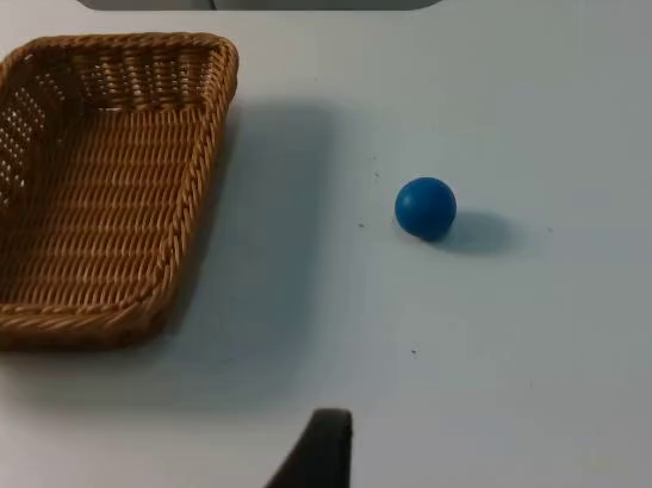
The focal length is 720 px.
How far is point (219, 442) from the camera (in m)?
0.439
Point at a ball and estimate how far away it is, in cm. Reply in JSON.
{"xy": [424, 207], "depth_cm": 50.5}
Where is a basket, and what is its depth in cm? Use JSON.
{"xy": [72, 325], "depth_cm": 44.7}
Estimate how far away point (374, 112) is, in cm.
64.4
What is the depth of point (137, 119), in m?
0.636
